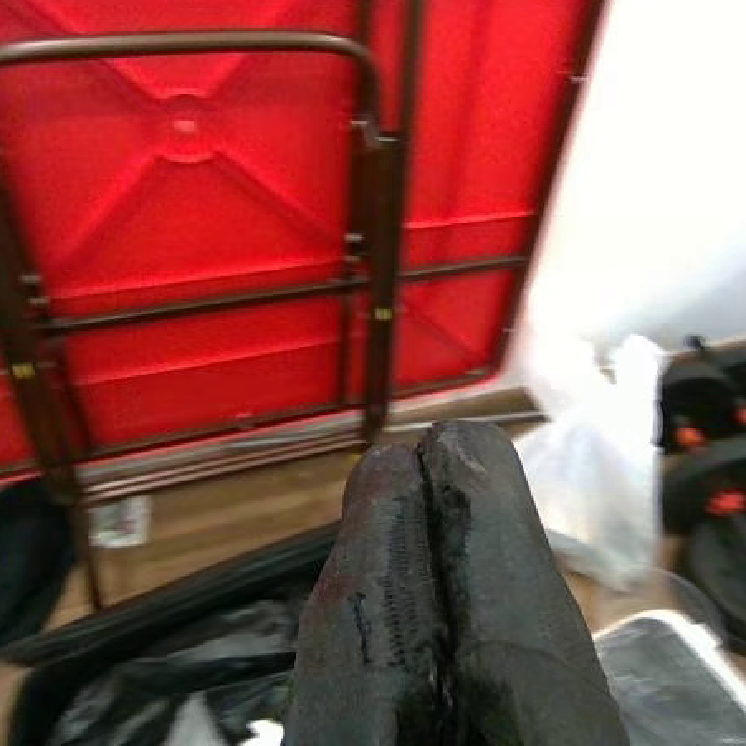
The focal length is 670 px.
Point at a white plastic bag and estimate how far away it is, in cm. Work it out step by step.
Pixel: (589, 463)
Opposite edges: (585, 573), (592, 348)
Size in pixels = √((592 - 585)² + (573 - 348)²) = 225 px
True size ≈ 34.1 cm
Distance = focal length × true size / size in pixels = 670 × 34.1 / 225 = 101.5 cm
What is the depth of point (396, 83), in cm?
64.9
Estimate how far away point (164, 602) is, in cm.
62.6
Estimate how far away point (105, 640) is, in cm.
60.4
